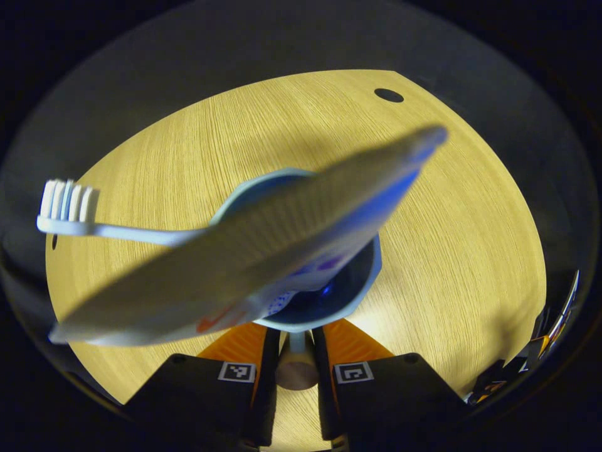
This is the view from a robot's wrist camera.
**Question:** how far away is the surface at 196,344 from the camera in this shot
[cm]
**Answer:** 17 cm.

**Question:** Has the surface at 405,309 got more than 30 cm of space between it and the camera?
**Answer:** No.

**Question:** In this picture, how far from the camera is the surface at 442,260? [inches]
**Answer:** 8 in.

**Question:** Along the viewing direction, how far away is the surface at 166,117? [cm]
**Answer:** 31 cm.

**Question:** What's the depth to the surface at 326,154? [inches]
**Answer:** 10 in.

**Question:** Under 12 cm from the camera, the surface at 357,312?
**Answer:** No.

